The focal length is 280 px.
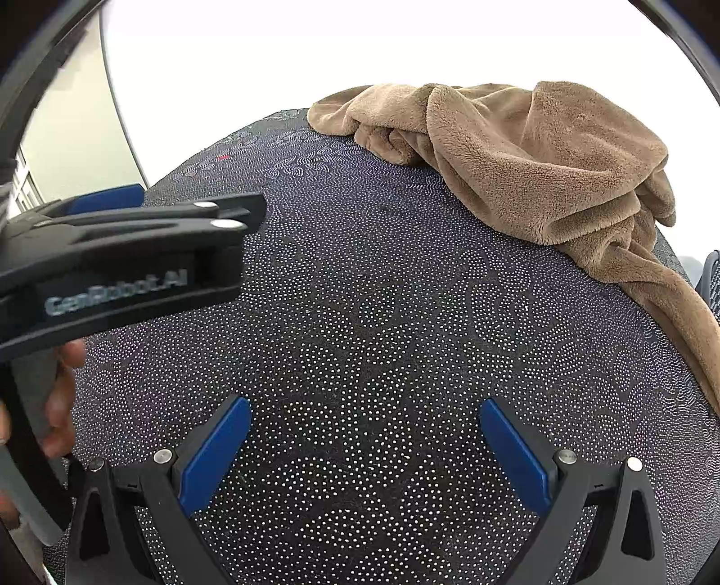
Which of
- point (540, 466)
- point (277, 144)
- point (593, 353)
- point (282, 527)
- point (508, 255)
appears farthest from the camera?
point (277, 144)

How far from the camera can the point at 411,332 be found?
14.9 cm

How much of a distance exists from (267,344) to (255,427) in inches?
1.85

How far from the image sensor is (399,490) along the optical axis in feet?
0.334

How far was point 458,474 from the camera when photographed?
0.103 m

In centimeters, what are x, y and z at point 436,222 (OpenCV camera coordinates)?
(6.1, -7.0, 20.6)

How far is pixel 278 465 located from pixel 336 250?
14.0 cm

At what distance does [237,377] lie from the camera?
137mm

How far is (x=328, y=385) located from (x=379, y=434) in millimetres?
34

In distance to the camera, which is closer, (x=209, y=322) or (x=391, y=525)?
(x=391, y=525)

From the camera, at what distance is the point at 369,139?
11.59 inches

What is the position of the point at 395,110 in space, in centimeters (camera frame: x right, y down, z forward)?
(3.3, -19.0, 21.2)

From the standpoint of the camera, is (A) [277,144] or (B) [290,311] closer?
(B) [290,311]

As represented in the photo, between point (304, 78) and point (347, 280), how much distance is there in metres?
0.604

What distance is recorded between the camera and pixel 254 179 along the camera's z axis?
27.0 cm

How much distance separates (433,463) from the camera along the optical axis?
108 millimetres

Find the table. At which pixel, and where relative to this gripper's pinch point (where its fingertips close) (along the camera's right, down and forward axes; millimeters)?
[383,315], offset (12, -34, 27)

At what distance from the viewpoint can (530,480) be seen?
0.064m
